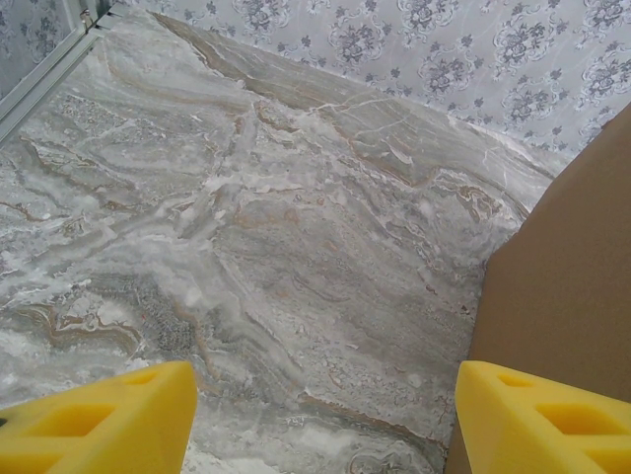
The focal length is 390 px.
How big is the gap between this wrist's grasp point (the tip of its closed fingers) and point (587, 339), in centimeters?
16.3

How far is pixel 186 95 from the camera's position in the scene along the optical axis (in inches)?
15.18

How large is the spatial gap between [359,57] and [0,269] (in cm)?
41.6

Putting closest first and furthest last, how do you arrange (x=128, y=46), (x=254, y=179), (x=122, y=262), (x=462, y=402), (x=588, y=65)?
(x=462, y=402) → (x=122, y=262) → (x=254, y=179) → (x=128, y=46) → (x=588, y=65)

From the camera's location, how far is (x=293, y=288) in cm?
30.6

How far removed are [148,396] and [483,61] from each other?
0.499 meters

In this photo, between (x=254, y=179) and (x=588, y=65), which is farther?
(x=588, y=65)

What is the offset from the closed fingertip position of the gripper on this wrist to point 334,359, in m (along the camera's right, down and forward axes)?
(0.009, 0.055, 0.193)

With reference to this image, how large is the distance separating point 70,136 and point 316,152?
0.219m

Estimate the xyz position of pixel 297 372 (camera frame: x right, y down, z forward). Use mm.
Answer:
(-16, 96, 274)

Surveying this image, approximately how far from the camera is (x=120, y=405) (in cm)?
6.8

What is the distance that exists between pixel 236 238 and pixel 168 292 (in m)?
0.068

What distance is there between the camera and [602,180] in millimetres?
227

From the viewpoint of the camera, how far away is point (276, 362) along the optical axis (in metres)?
0.273

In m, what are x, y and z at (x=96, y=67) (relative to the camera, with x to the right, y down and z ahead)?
(-0.219, -0.165, 0.373)

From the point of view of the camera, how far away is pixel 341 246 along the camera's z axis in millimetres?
340

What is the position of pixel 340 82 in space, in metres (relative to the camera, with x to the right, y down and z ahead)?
(0.024, -0.186, 0.464)

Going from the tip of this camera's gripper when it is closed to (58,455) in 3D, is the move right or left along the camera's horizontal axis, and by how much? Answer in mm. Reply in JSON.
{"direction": "left", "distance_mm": 39}

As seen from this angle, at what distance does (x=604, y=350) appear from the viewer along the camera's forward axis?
0.175m

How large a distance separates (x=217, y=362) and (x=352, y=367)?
3.83 inches

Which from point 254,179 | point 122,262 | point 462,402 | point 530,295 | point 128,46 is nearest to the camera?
point 462,402

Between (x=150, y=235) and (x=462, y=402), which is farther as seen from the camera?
(x=150, y=235)

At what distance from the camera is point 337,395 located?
0.895ft

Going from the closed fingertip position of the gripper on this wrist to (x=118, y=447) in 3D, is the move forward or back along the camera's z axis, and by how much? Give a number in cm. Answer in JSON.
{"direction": "back", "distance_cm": 3.2}

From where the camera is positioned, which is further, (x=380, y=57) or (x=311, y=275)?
(x=380, y=57)

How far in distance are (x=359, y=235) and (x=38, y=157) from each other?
272 mm

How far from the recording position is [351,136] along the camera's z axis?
0.418 metres
